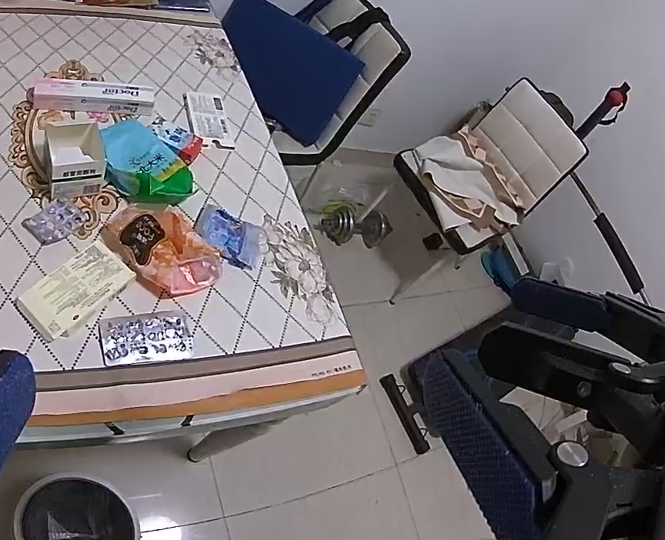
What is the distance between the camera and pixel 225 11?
48.64 inches

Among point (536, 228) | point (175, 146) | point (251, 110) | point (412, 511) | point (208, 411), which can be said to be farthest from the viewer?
point (536, 228)

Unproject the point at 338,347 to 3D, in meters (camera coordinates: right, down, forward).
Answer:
(0.010, 0.109, 0.664)

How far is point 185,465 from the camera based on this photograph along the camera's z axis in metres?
1.128

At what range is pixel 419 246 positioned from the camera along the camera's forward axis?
2.132 metres

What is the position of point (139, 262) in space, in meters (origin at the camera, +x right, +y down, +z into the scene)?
(-0.237, -0.006, 0.550)

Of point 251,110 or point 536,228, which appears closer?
point 251,110

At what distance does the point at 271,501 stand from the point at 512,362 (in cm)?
123.5

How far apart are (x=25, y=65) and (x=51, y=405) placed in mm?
612

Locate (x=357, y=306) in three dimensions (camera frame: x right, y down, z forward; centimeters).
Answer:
(9.5, 13.5, 175.1)

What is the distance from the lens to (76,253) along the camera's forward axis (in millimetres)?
537

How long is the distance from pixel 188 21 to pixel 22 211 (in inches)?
26.27

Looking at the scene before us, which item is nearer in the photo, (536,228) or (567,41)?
(567,41)

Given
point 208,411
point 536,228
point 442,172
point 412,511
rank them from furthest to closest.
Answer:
point 536,228, point 442,172, point 412,511, point 208,411

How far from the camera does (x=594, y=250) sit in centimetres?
198.2

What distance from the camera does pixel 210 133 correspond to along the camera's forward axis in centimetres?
77.0

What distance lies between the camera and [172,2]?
968 mm

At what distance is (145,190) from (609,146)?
1956mm

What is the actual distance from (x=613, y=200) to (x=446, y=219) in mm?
925

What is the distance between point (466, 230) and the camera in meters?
1.573

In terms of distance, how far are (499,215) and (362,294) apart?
0.593 meters

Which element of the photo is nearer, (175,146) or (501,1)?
(175,146)

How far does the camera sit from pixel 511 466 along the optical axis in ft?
0.271
